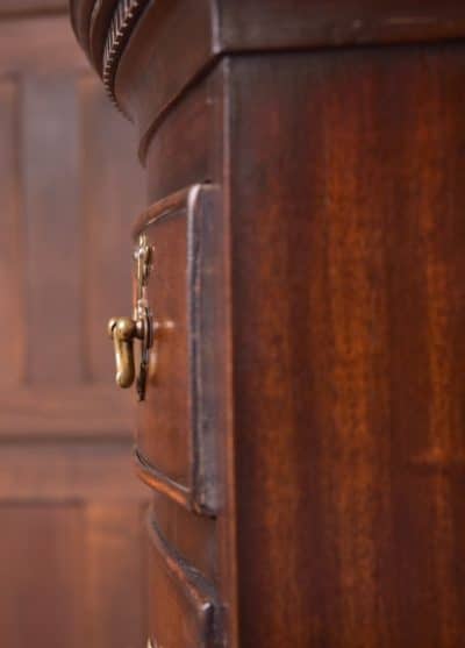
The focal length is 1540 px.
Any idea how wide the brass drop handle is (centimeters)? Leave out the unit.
1.5
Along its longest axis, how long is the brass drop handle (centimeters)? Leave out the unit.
3.7
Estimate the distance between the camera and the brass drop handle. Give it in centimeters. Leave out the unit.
79.8
